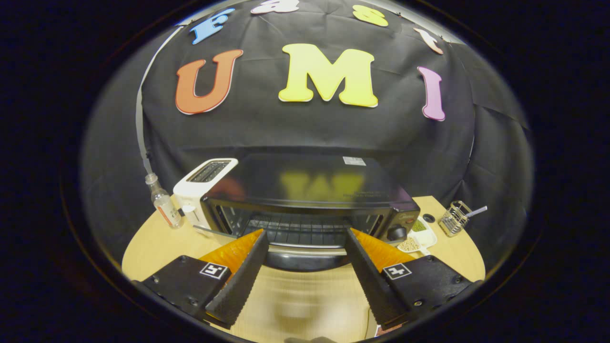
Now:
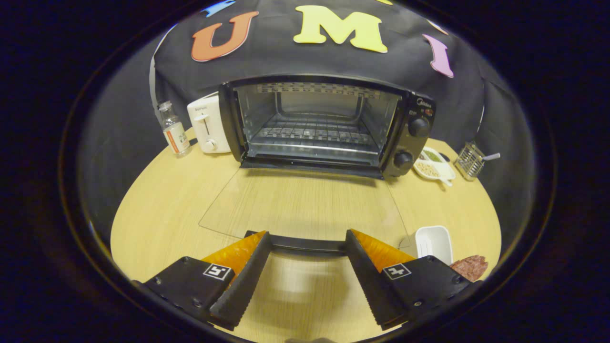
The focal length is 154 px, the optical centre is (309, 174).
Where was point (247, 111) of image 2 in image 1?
[233, 216]
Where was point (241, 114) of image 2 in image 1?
[228, 222]
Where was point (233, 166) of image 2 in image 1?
hidden
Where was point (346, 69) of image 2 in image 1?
[332, 136]
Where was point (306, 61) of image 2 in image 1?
[291, 128]
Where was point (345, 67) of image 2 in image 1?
[332, 133]
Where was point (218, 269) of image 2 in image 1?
on the gripper
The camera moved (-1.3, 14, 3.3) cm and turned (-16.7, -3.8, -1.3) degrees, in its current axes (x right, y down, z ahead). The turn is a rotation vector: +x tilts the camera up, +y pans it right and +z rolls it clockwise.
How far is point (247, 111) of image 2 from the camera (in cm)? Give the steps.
Same point in image 1: (233, 216)
Lens distortion: too large to triangulate
Depth by eye ~ 23.8 cm
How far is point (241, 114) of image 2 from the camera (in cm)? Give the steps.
Same point in image 1: (228, 222)
Lens distortion: too large to triangulate
Depth by eye ~ 22.2 cm
